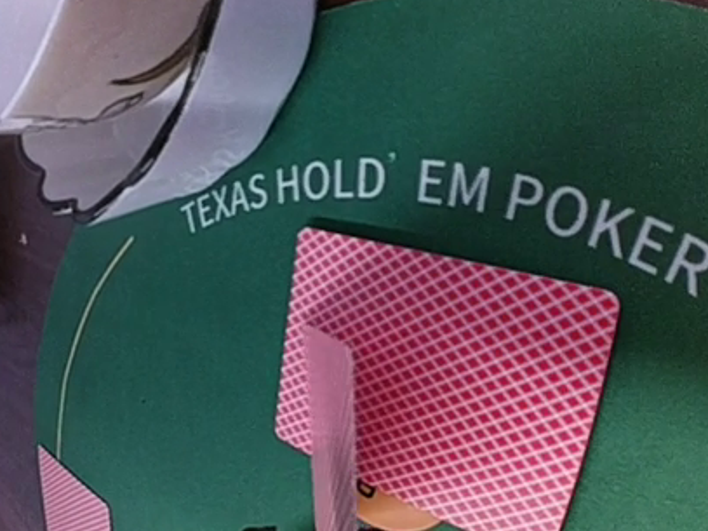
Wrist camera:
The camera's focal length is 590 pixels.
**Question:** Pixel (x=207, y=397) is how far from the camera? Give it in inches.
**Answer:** about 7.8 in

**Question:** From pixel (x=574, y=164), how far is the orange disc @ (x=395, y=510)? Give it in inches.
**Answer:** about 3.8 in

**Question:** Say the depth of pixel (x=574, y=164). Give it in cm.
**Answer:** about 11.8 cm

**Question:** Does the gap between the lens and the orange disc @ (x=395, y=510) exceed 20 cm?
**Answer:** no

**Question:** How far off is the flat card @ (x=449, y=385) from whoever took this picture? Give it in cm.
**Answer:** about 13.6 cm

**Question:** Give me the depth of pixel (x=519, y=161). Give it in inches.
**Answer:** about 4.9 in

